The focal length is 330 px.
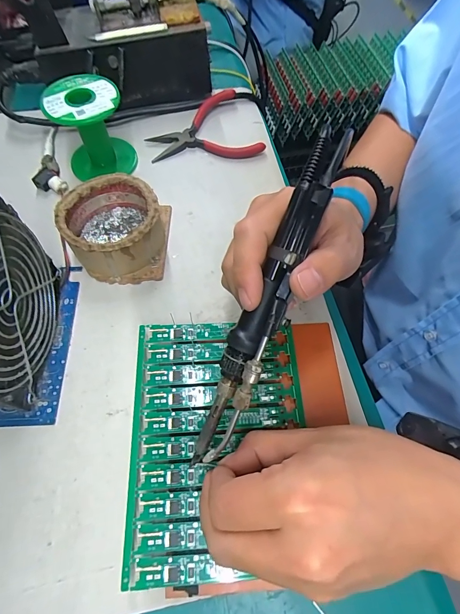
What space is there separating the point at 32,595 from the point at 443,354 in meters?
0.363

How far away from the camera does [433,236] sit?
1.012ft

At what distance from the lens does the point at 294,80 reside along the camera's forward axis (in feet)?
2.242

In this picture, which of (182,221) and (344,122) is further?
(344,122)

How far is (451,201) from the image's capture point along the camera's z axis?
28.4 cm

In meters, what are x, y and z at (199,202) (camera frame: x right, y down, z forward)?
(-0.031, -0.108, 0.343)

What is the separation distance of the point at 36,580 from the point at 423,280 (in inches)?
15.25

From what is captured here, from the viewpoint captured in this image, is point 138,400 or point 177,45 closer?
point 138,400

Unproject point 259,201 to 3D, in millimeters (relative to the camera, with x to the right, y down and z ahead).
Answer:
(20, -71, 224)

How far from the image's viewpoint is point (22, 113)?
0.407m

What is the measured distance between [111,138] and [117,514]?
14.34 inches

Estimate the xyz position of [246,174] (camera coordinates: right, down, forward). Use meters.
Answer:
(0.018, -0.142, 0.359)

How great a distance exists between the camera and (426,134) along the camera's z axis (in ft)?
0.921

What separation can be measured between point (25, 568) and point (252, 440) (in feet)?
0.529

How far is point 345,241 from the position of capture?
0.693 feet

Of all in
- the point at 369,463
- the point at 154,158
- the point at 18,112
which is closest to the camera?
the point at 369,463

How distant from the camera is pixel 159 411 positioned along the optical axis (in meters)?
0.238

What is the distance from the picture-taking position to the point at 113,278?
0.981 ft

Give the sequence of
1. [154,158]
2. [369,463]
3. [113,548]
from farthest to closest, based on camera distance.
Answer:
1. [154,158]
2. [113,548]
3. [369,463]

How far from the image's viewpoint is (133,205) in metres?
0.330

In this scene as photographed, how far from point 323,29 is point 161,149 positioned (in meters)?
0.891

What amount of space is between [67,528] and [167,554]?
7.0cm

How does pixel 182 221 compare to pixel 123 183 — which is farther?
pixel 182 221
